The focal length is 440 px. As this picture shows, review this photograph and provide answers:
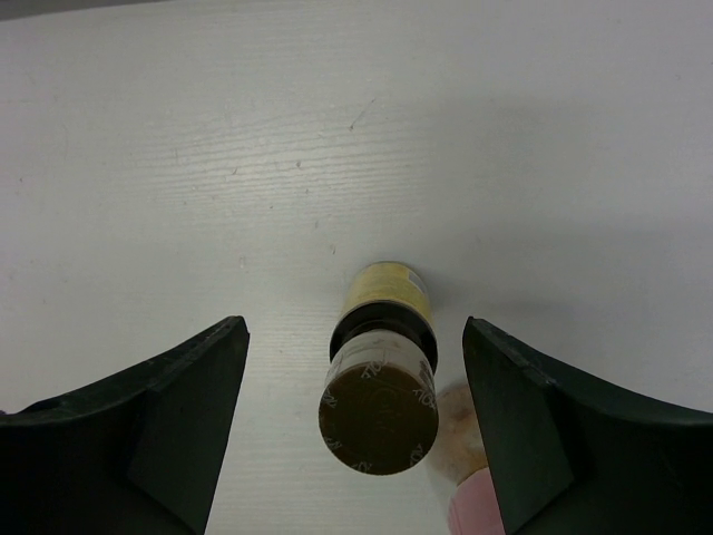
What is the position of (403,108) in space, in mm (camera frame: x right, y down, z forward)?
(28, -85, 236)

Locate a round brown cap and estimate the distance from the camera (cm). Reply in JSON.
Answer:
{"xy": [382, 372], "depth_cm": 9.9}

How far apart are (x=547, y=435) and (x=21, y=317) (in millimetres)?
306

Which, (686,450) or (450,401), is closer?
(686,450)

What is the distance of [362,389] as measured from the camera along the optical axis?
0.10 metres

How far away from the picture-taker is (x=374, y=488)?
261 mm

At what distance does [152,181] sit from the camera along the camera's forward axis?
0.25 metres

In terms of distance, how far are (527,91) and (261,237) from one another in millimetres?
164

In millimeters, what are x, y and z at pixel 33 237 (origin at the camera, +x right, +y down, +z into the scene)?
(-193, -17, 263)

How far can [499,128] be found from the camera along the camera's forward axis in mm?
233

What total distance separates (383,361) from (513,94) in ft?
0.62

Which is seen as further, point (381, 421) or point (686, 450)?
point (381, 421)

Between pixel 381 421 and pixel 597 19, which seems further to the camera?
pixel 597 19

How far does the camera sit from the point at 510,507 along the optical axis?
103 mm

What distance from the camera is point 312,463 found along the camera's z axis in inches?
10.33

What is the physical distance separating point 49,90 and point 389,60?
197 millimetres

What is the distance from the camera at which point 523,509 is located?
0.309 ft

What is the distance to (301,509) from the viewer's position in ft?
0.87
